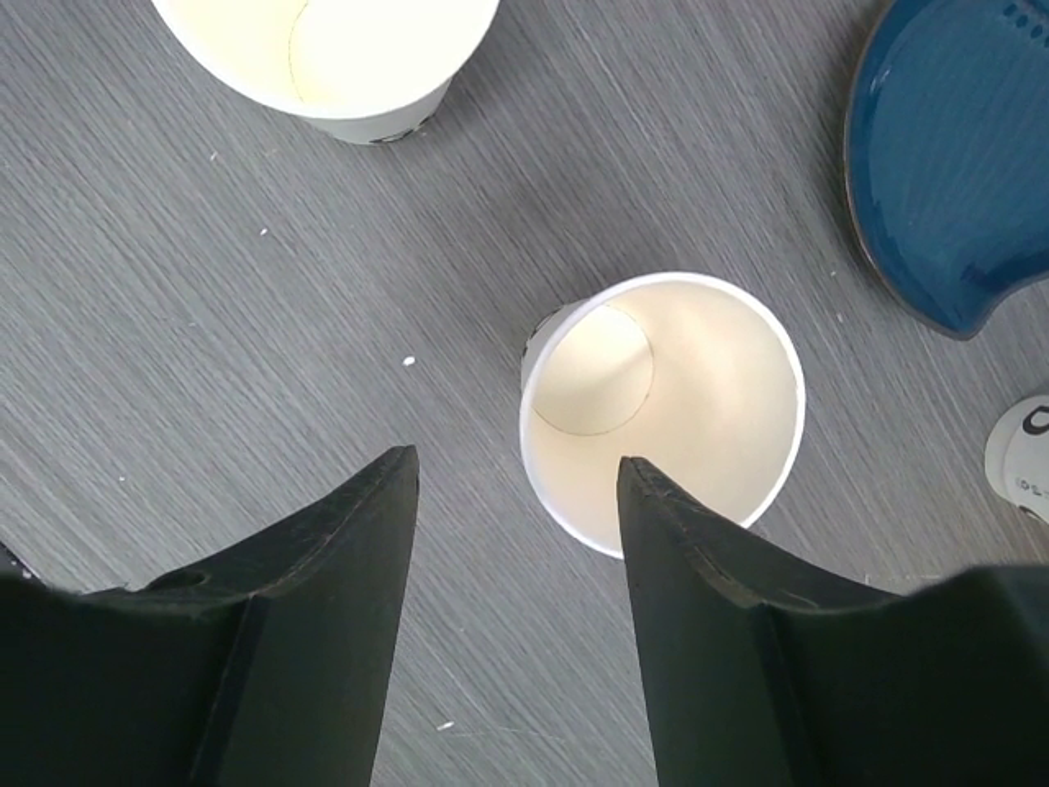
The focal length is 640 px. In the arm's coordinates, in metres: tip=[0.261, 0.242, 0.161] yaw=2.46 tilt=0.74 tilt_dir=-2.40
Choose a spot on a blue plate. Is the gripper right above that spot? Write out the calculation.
Blue plate: pixel (948, 107)
Going straight down, the gripper lands at: (476, 386)
Gap right in the image ~ 0.209 m
Gap up in the image ~ 0.127 m
Image right, in the arm's axes = (cos(yaw), sin(yaw)) = (cos(2.46), sin(2.46)) = (-0.777, 0.630)
Image up, in the arm's axes = (-sin(yaw), cos(yaw)) = (-0.630, -0.777)
Move = gap right * image right + gap up * image up = 0.209 * (-0.777, 0.630) + 0.127 * (-0.630, -0.777) = (-0.242, 0.033) m
Target = tip + move = (0.261, 0.242) + (-0.242, 0.033) = (0.019, 0.275) m
Distance to move = sqrt((-0.242)**2 + 0.033**2) = 0.244 m
Lined up (within 0.02 m)? 0.244 >= 0.02, so no
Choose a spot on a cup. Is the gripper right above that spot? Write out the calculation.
Cup: pixel (672, 369)
Going straight down, the gripper lands at: (476, 386)
Gap right in the image ~ 0.083 m
Gap up in the image ~ 0.010 m
Image right, in the arm's axes = (cos(yaw), sin(yaw)) = (cos(2.46), sin(2.46)) = (-0.777, 0.630)
Image up, in the arm's axes = (-sin(yaw), cos(yaw)) = (-0.630, -0.777)
Move = gap right * image right + gap up * image up = 0.083 * (-0.777, 0.630) + 0.010 * (-0.630, -0.777) = (-0.071, 0.045) m
Target = tip + move = (0.261, 0.242) + (-0.071, 0.045) = (0.190, 0.287) m
Distance to move = sqrt((-0.071)**2 + 0.045**2) = 0.084 m
Lined up (within 0.02 m)? 0.084 >= 0.02, so no
